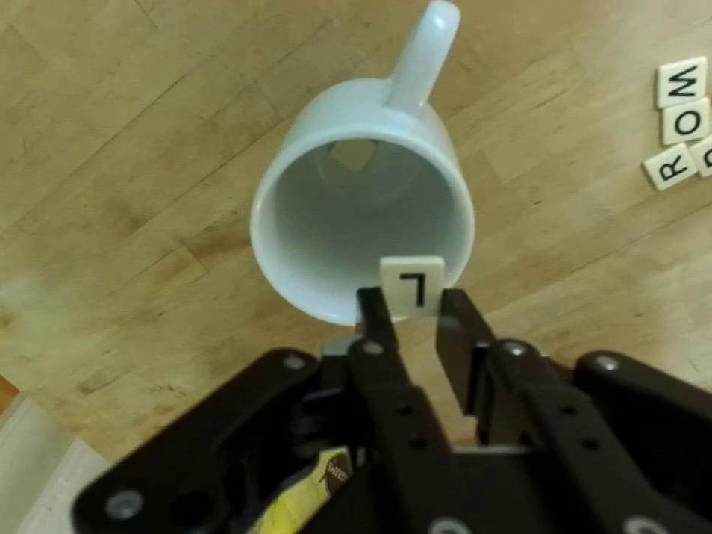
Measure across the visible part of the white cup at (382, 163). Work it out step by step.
Physical size ≈ 6.7 cm
Edges: (265, 172), (457, 158)
Apparent size = √((457 - 265)² + (172 - 158)²) = 193 px
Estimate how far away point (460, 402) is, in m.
0.144
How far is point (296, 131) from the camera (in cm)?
20.9
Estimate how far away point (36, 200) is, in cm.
32.9
